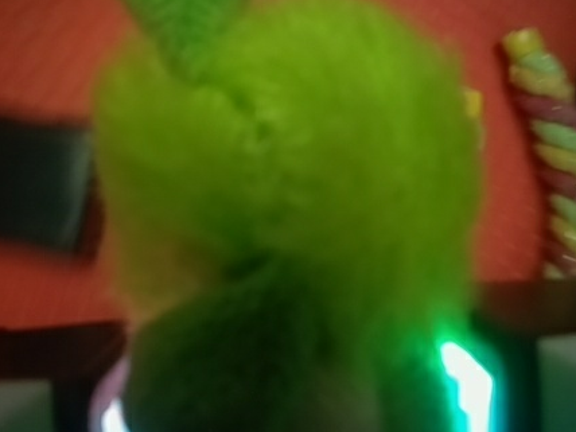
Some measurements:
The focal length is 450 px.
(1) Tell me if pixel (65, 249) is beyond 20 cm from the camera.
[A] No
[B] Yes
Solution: [A] No
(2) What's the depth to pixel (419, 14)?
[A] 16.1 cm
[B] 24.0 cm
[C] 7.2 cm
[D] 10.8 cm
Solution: [A] 16.1 cm
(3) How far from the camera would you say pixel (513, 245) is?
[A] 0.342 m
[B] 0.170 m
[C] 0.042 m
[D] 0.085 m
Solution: [B] 0.170 m
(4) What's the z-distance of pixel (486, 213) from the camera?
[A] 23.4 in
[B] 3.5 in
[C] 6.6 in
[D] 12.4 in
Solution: [C] 6.6 in
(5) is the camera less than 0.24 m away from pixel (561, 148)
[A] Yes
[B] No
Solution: [A] Yes
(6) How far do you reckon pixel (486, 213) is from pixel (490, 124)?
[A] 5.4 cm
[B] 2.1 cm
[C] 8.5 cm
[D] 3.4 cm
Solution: [D] 3.4 cm
